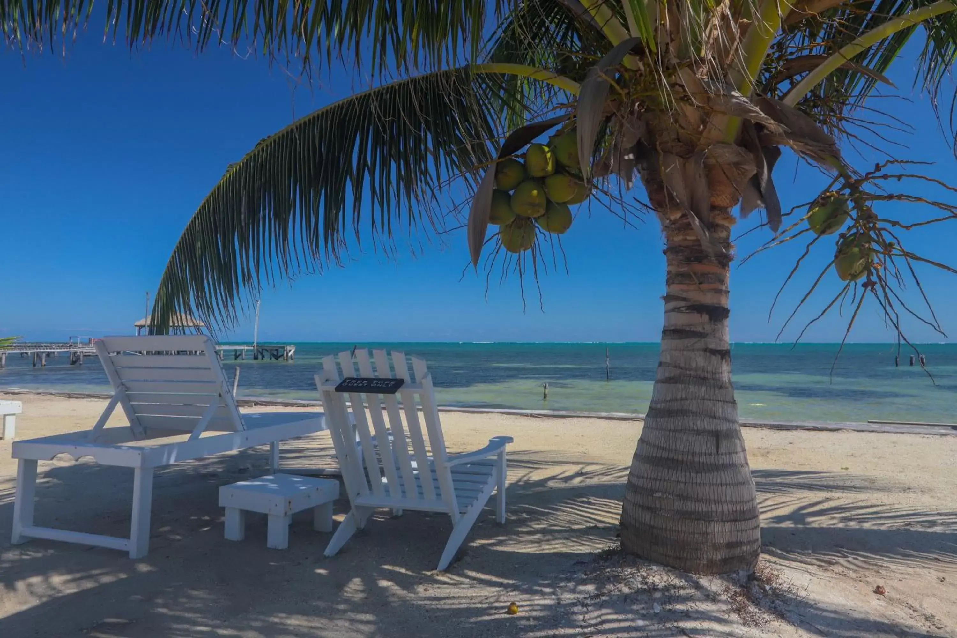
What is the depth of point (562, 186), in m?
2.275
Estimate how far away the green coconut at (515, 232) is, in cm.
242.6
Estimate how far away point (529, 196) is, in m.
2.258
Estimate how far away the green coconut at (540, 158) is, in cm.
228.3
